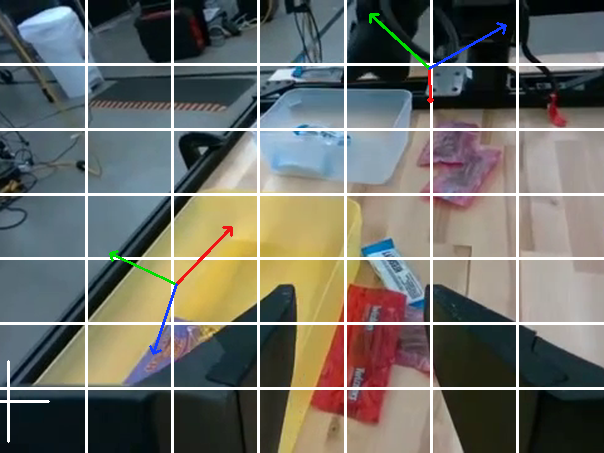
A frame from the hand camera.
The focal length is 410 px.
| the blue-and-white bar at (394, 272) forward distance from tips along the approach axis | 24.6 cm |
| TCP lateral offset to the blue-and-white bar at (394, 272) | right 5.4 cm |
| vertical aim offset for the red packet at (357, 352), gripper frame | down 14.7 cm |
